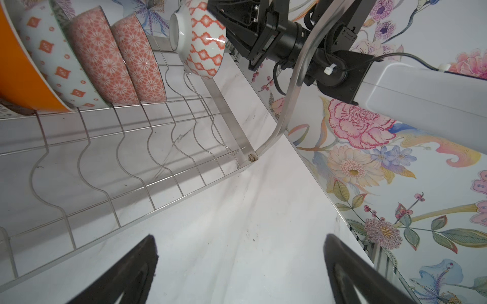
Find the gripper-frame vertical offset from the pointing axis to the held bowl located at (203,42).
Move 104 mm up.
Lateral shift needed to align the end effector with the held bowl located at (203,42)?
Estimate: 51 mm left.
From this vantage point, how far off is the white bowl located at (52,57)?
163 mm or so.
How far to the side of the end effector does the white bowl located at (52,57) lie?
It's 178 mm left.
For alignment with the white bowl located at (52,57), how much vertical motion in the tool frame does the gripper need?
Nudge it 86 mm up.
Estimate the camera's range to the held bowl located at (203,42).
Approximately 242 mm.
